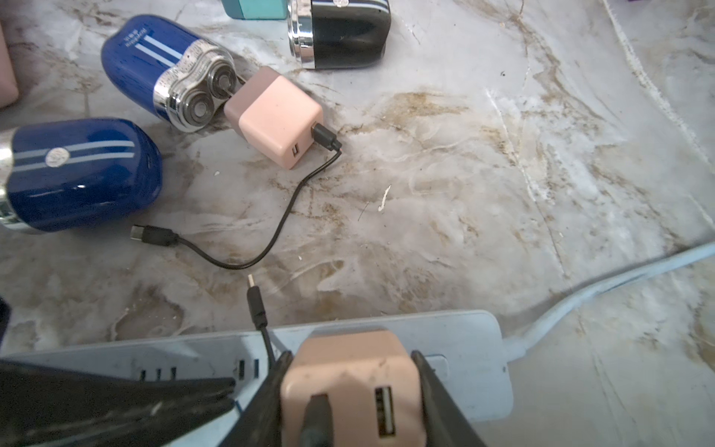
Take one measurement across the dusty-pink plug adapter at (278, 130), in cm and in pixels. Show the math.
True size ≈ 4.2 cm
Edge pixels: (261, 152), (307, 94)
Apparent size = √((307 − 261)² + (152 − 94)²) = 74 px
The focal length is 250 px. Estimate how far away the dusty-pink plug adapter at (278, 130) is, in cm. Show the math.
Distance from the camera = focal length × true size ÷ apparent size = 250 × 4.2 ÷ 74 = 14.2 cm
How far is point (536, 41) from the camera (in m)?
0.208
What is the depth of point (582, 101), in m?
0.195
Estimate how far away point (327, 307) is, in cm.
14.5
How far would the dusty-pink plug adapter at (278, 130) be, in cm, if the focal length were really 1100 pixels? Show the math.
Distance from the camera = focal length × true size ÷ apparent size = 1100 × 4.2 ÷ 74 = 62.4 cm
